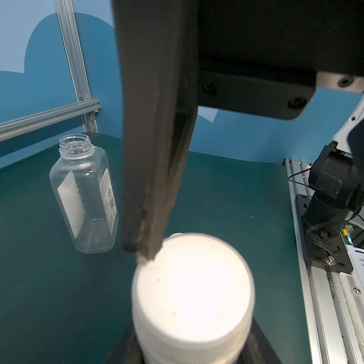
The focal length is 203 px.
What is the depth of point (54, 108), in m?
0.60
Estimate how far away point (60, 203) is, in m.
0.26
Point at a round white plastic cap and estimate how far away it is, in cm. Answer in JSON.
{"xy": [191, 296], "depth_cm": 6.2}
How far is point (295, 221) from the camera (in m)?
0.40
